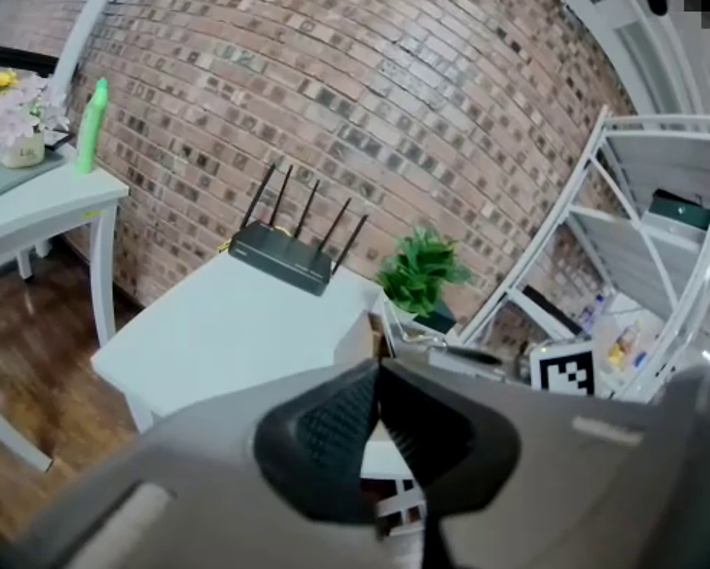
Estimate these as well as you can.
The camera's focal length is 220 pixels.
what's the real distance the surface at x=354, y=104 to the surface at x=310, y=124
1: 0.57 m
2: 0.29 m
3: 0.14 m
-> 3
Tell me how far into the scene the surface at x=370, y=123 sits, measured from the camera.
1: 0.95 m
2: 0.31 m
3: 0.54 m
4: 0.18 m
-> 3
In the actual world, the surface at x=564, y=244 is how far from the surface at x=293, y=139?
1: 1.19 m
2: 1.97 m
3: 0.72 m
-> 1
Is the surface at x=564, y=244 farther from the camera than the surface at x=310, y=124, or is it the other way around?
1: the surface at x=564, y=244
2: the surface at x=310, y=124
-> 1
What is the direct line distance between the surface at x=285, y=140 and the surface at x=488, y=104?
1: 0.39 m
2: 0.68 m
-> 2
